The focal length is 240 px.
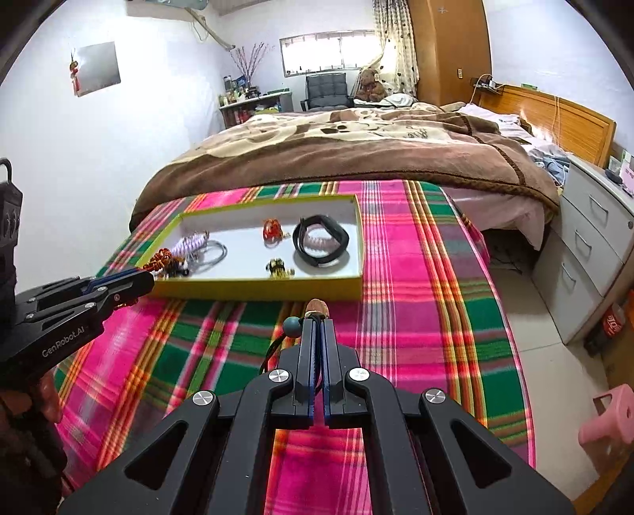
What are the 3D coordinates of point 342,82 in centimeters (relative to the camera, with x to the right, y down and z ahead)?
(29.7, -201.6, 212.5)

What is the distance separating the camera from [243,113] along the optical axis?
7.562ft

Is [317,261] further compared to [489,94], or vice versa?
[489,94]

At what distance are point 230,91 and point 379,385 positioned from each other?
3.138 m

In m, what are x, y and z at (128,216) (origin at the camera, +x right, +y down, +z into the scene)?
(-1.282, -0.338, 1.297)

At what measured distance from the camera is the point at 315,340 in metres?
0.106

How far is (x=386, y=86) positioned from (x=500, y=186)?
7.748 feet

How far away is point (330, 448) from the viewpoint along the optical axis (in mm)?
128

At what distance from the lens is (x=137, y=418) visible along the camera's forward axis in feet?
0.465

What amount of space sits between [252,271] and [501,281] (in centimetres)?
99.8

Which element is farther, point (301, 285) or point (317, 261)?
point (317, 261)

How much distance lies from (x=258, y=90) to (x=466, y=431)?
3.180 meters

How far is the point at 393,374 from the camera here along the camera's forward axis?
0.163m

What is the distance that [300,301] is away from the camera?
228 millimetres

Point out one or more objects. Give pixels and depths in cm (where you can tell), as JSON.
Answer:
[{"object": "black band", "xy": [321, 245]}, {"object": "plaid cloth", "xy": [416, 317], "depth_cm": 19.5}, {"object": "teal bead", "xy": [292, 326], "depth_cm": 13.9}]

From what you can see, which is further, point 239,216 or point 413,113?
point 413,113

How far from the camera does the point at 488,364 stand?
5.82 inches

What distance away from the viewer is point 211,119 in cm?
208.0
